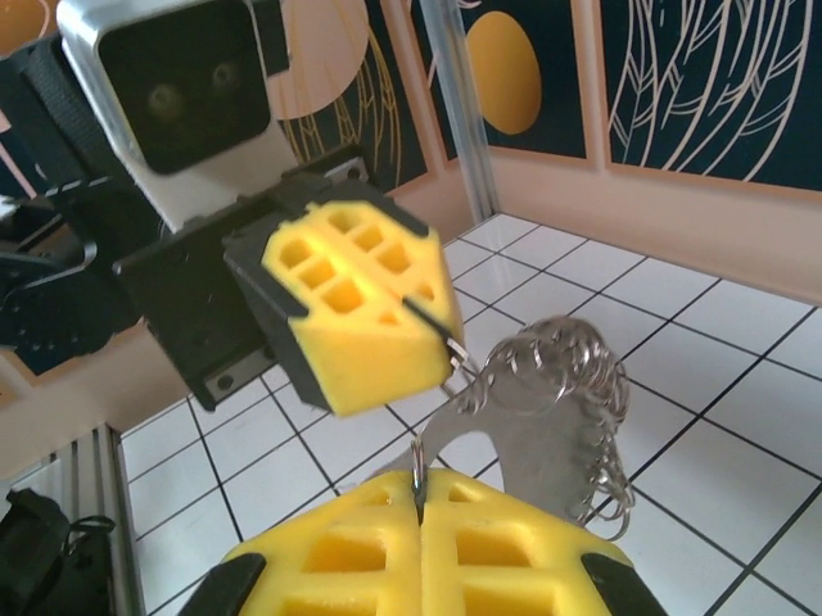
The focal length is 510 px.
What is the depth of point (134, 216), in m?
0.22
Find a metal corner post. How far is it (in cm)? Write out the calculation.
Pixel: (443, 19)
Edges: (447, 112), (478, 104)
Size in the image = √((478 − 447)² + (112 − 104)²) = 32 px
True size ≈ 5.3 cm
Distance from the camera = focal length × true size ÷ size in the image = 510 × 5.3 ÷ 32 = 84.5 cm
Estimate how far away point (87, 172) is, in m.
0.21
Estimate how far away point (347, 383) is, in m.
0.13
